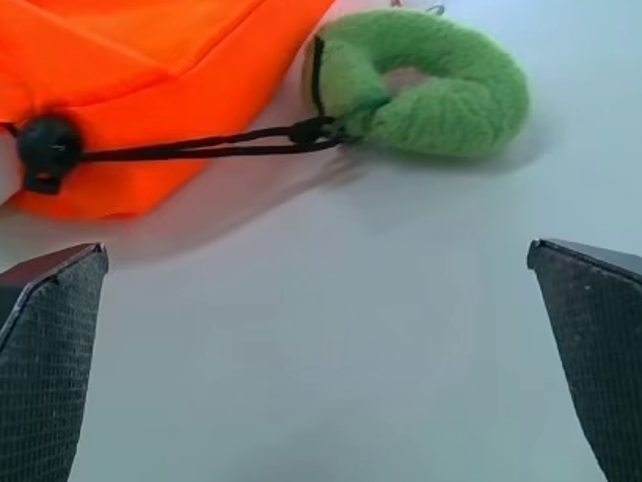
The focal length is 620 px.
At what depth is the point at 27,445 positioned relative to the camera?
66 millimetres

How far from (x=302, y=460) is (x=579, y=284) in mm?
67

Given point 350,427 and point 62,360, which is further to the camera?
point 350,427

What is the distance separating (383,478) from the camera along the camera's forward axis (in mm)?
124

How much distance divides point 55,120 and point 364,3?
0.156 metres

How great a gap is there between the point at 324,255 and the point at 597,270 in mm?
98

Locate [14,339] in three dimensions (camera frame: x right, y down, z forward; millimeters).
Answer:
(-33, 11, 65)

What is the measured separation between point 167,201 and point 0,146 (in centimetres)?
5.1

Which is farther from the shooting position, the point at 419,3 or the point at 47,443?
the point at 419,3

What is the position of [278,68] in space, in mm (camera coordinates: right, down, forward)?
(-15, -59, 212)

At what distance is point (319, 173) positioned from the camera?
20.0 centimetres

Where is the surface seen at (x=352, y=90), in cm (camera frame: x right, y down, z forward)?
(1.0, -4.7, 19.5)

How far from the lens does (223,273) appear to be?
0.568 feet

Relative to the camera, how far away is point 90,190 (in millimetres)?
177

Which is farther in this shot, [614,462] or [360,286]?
[360,286]

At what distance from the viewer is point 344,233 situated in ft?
0.599

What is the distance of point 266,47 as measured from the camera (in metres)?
0.200

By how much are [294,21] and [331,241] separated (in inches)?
3.29

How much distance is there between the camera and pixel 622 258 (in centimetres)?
8.7

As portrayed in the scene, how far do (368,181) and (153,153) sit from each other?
6.7 centimetres

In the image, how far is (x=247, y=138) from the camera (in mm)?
199

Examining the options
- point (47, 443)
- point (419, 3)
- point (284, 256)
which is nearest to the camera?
point (47, 443)

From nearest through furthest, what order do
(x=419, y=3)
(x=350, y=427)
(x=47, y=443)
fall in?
(x=47, y=443), (x=350, y=427), (x=419, y=3)
